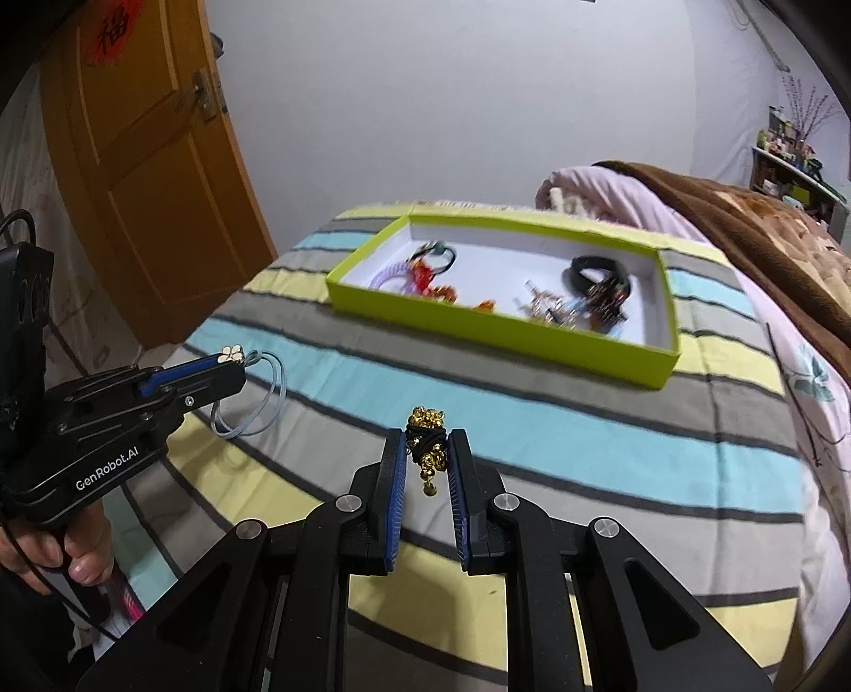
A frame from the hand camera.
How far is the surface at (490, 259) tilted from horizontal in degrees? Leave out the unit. 0
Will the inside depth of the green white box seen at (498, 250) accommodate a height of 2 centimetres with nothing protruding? yep
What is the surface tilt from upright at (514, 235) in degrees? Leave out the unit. 18
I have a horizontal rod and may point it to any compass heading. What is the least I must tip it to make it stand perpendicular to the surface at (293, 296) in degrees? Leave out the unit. 90
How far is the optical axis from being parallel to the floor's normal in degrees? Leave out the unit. 47
